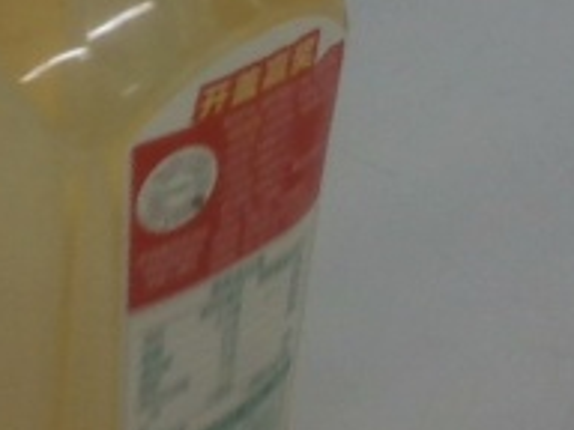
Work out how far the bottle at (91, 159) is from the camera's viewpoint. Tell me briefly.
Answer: The z-distance from the camera to the bottle at (91, 159) is 16.1 centimetres.
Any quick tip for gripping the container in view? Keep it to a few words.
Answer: grip firmly, keep it upright
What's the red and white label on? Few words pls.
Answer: on the see-through yellowish bottle
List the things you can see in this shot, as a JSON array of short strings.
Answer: ["clear bottle with yellowish contents", "red and white label", "plain grey surface"]
